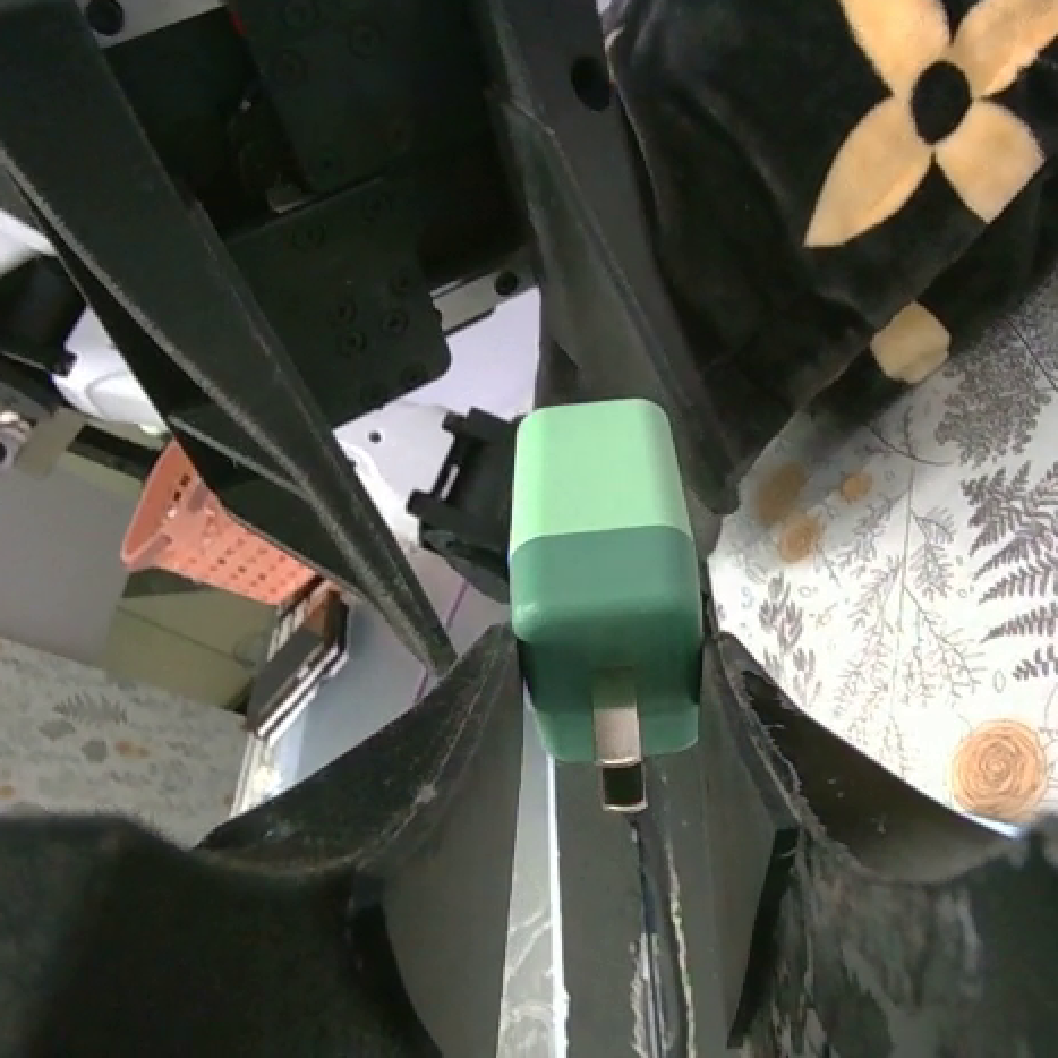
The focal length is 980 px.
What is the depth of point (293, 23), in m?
0.17
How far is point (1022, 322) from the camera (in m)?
0.47
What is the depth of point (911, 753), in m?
0.40
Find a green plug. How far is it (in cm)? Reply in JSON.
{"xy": [606, 572], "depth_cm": 13.5}
